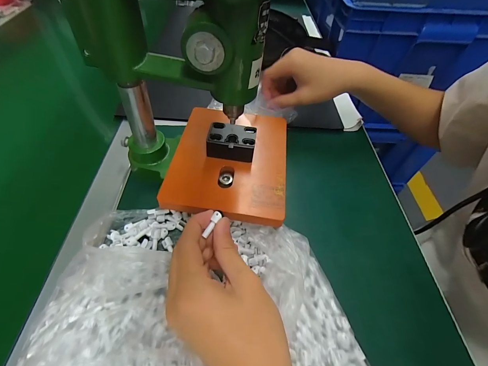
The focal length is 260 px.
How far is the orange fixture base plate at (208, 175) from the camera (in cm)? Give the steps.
Edges: (156, 196), (286, 196)
Actual size ≈ 15.3 cm
Size in the image = 286 - 156 = 130 px
Distance from the camera = focal length · actual size / size in the image = 260 · 15.3 / 130 = 30.6 cm
